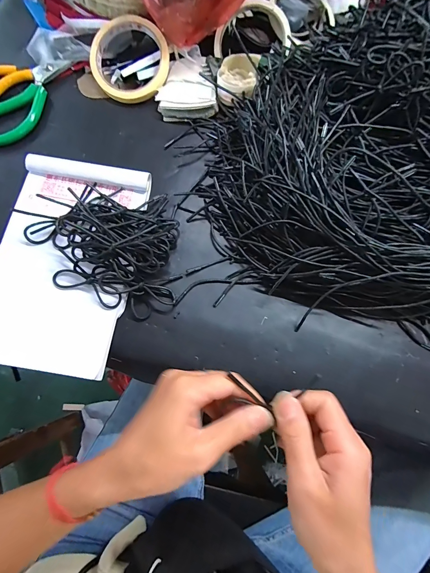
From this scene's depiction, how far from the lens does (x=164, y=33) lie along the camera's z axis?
33.9cm

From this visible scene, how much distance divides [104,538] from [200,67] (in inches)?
21.92

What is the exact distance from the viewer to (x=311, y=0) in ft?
1.256

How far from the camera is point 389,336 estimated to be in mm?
305

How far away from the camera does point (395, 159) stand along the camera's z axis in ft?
1.029

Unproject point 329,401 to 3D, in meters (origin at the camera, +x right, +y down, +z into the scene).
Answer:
(0.082, 0.083, 0.210)

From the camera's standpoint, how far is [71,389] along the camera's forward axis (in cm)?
105.0

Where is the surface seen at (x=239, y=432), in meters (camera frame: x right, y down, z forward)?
(0.017, 0.102, 0.204)

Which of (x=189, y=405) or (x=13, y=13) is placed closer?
(x=189, y=405)

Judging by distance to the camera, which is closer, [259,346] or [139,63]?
[259,346]

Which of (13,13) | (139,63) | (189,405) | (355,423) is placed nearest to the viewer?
(189,405)

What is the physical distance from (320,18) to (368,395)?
18.93 inches

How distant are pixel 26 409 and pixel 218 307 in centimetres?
98.2

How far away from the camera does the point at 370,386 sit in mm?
290

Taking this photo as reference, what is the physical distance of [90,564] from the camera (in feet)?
0.997

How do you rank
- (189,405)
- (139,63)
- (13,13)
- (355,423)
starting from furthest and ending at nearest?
(13,13) > (139,63) > (355,423) > (189,405)

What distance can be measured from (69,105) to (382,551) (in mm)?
662

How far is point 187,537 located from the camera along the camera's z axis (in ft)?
1.038

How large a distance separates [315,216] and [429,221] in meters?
0.116

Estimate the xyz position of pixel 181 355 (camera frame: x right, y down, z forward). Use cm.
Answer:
(-3.3, 6.9, 28.8)

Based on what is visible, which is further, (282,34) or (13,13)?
(13,13)

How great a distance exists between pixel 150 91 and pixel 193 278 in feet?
0.773

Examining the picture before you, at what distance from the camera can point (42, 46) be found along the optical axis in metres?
0.353
